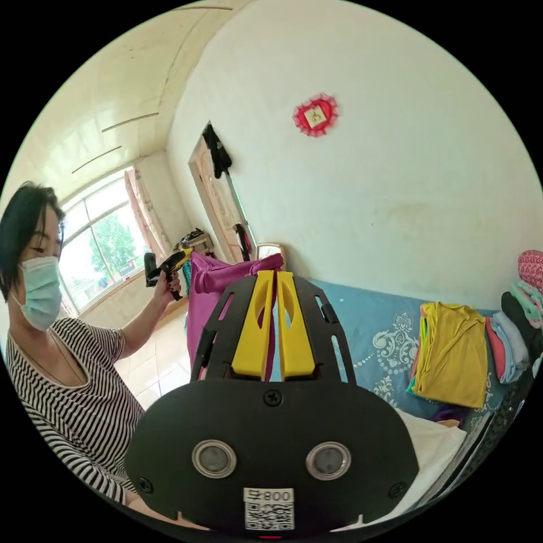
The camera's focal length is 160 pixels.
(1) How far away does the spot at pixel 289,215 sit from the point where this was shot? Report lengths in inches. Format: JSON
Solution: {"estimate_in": 39.4}
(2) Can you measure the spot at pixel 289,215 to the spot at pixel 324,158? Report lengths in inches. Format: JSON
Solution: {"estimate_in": 17.2}
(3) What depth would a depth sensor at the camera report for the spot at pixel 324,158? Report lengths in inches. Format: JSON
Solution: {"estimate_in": 24.8}
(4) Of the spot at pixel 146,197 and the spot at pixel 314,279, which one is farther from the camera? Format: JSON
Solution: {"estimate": "spot at pixel 146,197"}
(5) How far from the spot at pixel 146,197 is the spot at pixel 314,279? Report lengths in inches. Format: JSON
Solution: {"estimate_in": 128.8}
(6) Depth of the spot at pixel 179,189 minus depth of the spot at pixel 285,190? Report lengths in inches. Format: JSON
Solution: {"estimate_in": 62.2}
